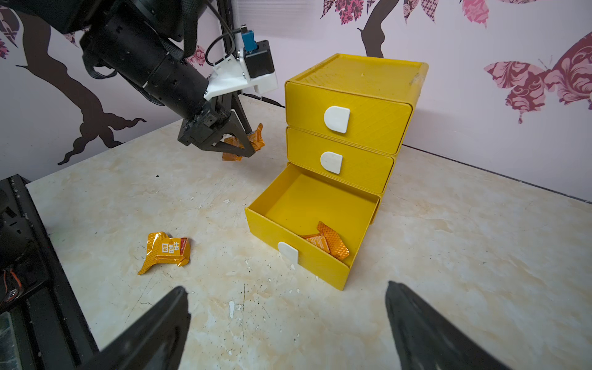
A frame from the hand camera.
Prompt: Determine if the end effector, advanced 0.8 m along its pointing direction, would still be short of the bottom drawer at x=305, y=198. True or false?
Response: false

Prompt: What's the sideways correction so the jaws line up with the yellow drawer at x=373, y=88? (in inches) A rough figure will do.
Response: right: 5 in

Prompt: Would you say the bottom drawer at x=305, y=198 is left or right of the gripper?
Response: right

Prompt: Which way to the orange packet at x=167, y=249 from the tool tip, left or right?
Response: left

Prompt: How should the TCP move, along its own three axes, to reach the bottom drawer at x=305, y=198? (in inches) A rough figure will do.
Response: right: 1 in, down: 6 in and forward: 13 in

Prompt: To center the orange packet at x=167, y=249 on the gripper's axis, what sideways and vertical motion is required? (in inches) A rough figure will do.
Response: left: 8 in and down: 7 in

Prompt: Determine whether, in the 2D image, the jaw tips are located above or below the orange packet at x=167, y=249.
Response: below

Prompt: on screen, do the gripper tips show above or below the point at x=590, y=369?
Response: above

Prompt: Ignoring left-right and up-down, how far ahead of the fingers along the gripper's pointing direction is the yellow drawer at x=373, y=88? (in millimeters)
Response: 272 mm

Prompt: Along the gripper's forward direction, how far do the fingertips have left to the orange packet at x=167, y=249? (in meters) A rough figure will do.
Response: 0.20 m

